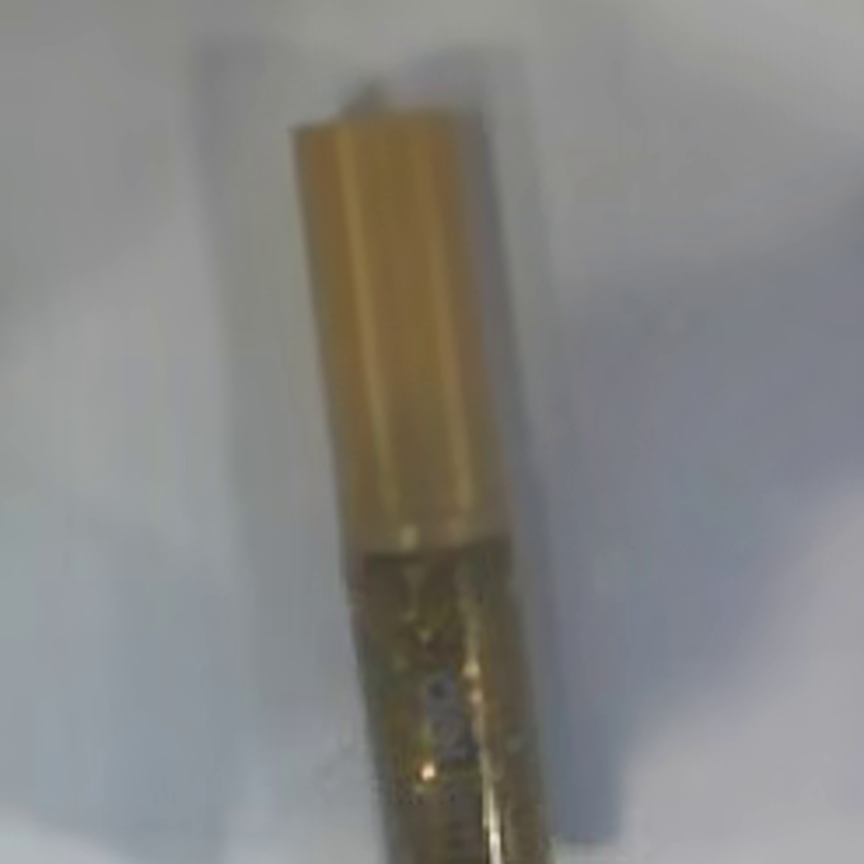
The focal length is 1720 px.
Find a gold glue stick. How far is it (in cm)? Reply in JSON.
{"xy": [386, 204], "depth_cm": 13.7}
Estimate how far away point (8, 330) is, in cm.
14.4
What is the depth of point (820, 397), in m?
0.15
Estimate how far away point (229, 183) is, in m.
0.14
